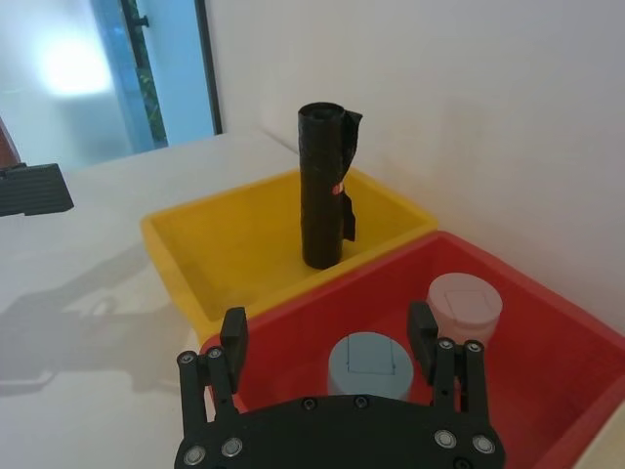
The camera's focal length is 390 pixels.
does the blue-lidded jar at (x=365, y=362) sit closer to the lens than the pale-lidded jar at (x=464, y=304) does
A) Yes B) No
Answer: A)
